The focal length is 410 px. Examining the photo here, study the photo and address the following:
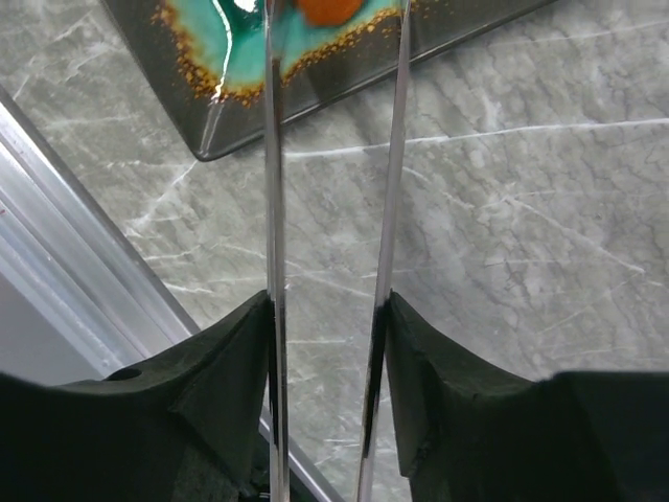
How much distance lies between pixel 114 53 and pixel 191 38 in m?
0.05

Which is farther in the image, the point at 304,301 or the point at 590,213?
the point at 304,301

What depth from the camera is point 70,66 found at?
0.684 ft

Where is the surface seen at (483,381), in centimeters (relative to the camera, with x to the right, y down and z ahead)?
(2.4, 2.3, 7.1)

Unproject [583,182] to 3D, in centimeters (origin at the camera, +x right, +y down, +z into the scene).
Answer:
(12.5, -3.4, 21.1)

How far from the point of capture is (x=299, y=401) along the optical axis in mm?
304

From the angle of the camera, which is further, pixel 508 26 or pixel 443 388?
pixel 508 26

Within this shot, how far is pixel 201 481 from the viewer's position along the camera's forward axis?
0.08 meters

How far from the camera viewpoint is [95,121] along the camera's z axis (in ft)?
0.72

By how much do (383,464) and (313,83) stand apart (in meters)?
0.29

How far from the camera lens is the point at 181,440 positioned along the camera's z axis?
0.07m

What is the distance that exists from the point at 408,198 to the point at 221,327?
14.4cm

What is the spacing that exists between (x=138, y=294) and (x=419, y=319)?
22.4cm

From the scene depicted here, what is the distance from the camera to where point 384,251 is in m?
0.24

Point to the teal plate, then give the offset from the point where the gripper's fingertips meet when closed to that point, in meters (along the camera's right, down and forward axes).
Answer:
[315, 85], offset (-0.007, -0.091, 0.034)

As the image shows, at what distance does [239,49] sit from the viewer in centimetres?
18.4

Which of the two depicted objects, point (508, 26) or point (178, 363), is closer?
point (178, 363)

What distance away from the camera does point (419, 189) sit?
0.725 ft
